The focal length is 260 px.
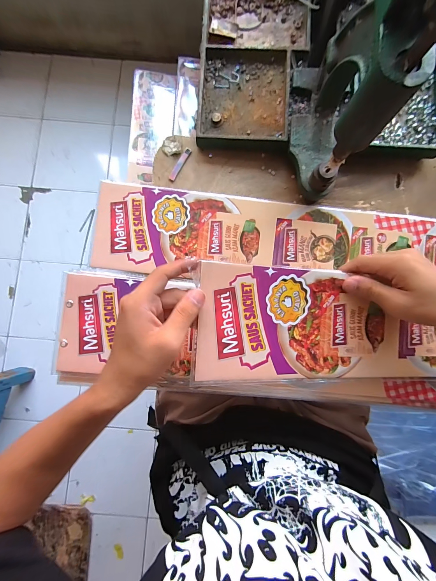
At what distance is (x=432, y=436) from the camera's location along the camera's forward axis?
978 mm

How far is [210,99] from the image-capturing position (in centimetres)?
39.5

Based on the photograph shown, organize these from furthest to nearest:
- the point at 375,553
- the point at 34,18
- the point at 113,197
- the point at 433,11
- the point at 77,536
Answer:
the point at 34,18
the point at 77,536
the point at 113,197
the point at 375,553
the point at 433,11

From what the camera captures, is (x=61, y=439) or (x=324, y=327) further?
(x=324, y=327)

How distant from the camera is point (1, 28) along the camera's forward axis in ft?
3.876

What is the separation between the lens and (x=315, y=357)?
1.011ft

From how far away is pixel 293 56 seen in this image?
0.389 metres

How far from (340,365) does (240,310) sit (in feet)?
0.472

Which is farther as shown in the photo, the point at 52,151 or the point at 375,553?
the point at 52,151

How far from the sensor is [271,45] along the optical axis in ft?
1.321

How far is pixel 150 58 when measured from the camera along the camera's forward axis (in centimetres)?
125.2

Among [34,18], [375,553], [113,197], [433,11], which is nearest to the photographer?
[433,11]

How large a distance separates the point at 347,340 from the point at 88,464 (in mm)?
1170

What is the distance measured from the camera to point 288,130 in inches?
14.65

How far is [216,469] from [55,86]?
5.458 ft

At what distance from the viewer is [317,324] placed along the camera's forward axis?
30.8 centimetres

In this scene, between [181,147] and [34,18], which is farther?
[34,18]

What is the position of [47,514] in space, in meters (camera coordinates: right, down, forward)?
(-0.650, 0.857, 0.996)

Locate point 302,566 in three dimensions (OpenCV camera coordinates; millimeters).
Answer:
(69, 225, 213)

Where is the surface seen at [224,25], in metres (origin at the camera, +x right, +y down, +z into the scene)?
(0.010, -0.411, 0.405)

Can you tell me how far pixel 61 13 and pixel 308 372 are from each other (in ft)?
5.683

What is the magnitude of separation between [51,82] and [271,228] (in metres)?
1.500

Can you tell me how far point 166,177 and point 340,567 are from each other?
1.580ft
